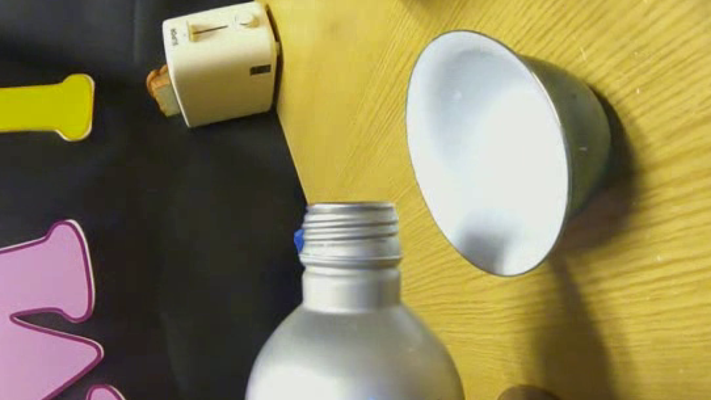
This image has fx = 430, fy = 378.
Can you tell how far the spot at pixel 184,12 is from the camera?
around 545 mm
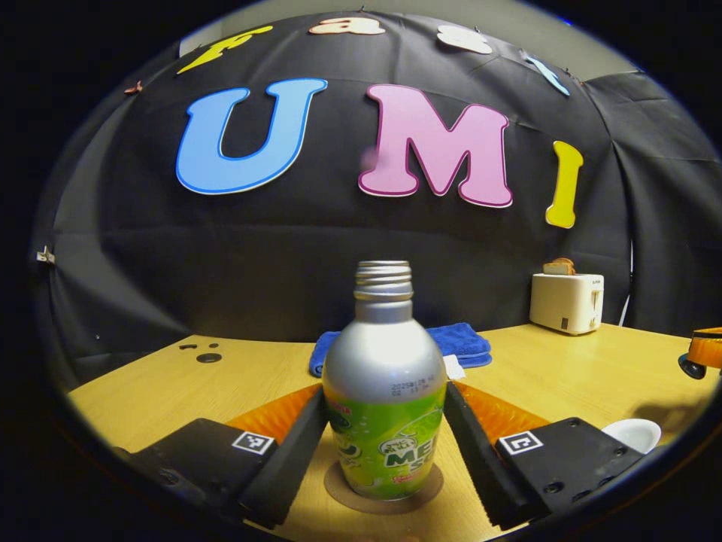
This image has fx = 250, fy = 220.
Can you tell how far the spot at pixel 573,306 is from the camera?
around 372 mm
